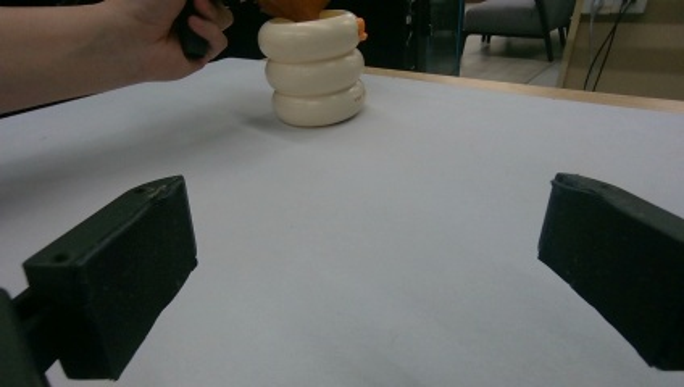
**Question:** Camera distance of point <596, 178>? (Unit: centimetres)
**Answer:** Depth: 23.8 centimetres.

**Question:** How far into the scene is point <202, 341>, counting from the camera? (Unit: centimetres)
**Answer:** Around 16.4 centimetres.

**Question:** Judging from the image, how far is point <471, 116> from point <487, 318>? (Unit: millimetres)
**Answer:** approx 244 millimetres

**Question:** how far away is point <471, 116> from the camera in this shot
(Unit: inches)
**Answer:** Roughly 13.8 inches.

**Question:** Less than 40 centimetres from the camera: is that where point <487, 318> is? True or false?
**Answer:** True

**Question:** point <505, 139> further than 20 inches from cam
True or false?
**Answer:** False

